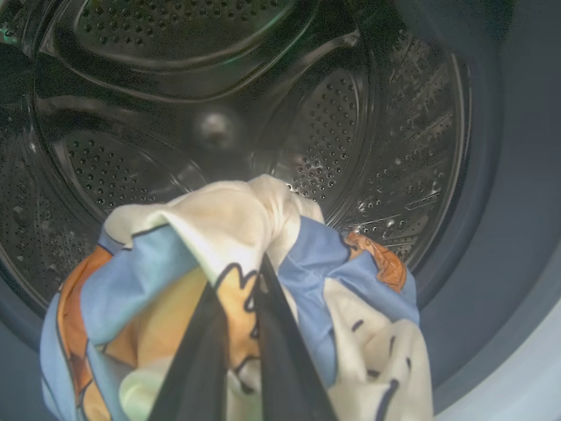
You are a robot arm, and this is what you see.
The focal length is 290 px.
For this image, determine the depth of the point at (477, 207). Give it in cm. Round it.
18 cm
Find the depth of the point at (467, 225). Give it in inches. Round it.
7 in
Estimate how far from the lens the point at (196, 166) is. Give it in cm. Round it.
46 cm
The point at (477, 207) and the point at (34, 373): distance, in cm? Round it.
28 cm
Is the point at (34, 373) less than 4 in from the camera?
no
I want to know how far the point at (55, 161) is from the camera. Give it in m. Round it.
0.38 m
